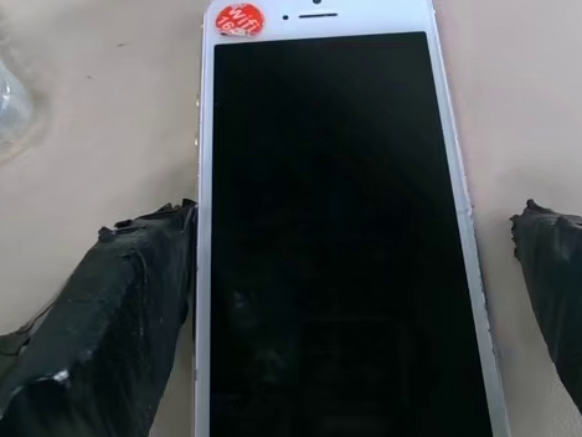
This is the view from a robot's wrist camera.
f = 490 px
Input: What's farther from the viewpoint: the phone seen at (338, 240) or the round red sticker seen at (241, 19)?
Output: the round red sticker
